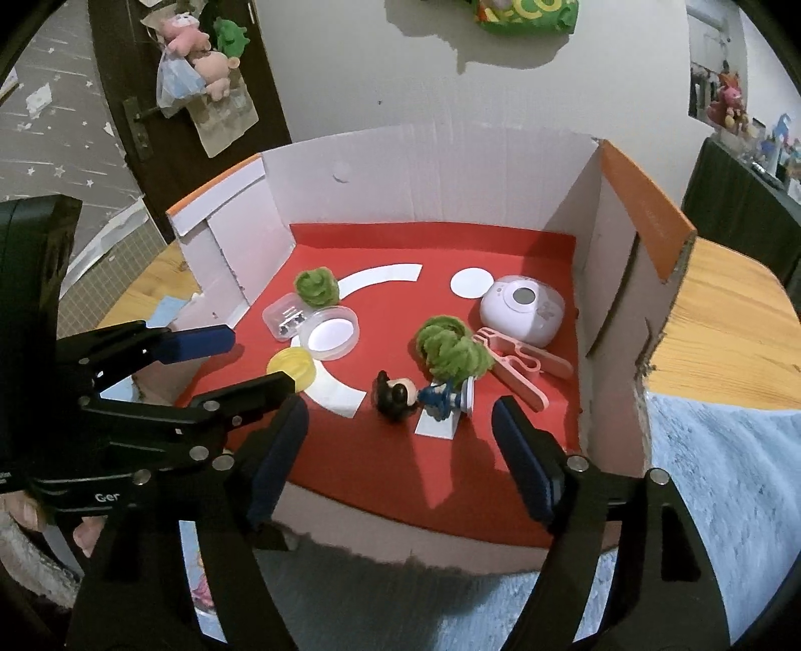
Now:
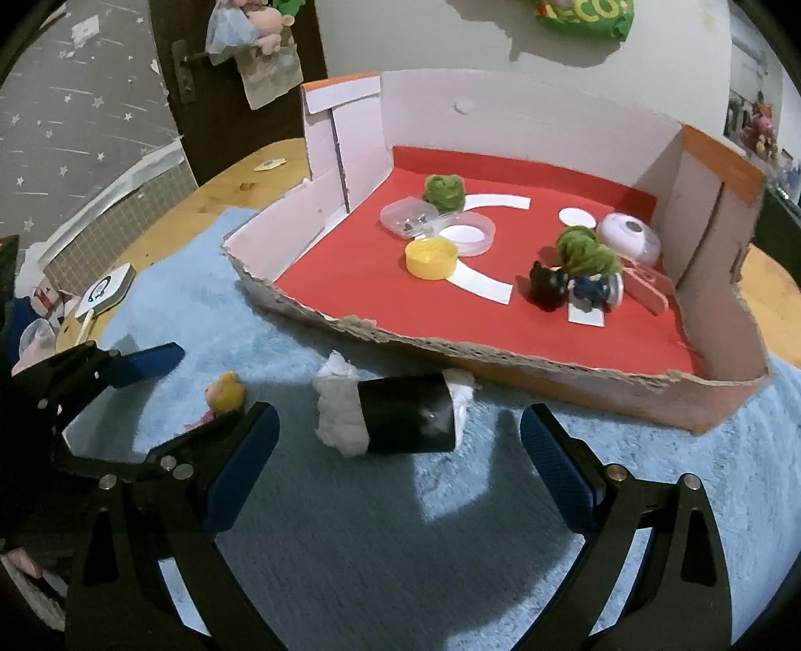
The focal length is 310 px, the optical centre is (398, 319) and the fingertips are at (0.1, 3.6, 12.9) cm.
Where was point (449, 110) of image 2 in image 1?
[331, 181]
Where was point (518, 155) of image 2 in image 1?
[411, 216]
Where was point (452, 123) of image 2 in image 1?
[337, 194]
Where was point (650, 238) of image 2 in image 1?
[544, 309]
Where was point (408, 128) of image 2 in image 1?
[299, 204]
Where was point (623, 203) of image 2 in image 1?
[533, 250]
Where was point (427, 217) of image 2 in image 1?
[303, 314]
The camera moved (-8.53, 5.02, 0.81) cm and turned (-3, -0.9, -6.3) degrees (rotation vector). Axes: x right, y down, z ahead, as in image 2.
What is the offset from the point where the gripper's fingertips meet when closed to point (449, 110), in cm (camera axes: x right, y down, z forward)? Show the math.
Match in image 1: (331, 181)
Lens distortion: too large to triangulate
Depth by eye: about 22.5 cm
Right of the camera: about 4.5 cm
Down from the camera: about -18.4 cm
From the fingertips = (right, down, depth) - fingertips = (4.5, -18.4, 22.5) - (0.1, 3.6, 12.9) = (4.4, -22.0, 9.6) cm
Between the fingers? no
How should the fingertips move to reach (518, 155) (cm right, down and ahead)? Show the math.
Match in image 1: (411, 216)
Lens distortion: too large to triangulate
Depth by eye: about 23.0 cm
Right of the camera: about 10.6 cm
Down from the camera: about -14.4 cm
From the fingertips = (right, down, depth) - fingertips = (10.6, -14.4, 23.0) - (0.1, 3.6, 12.9) = (10.5, -18.0, 10.1) cm
Between the fingers? no
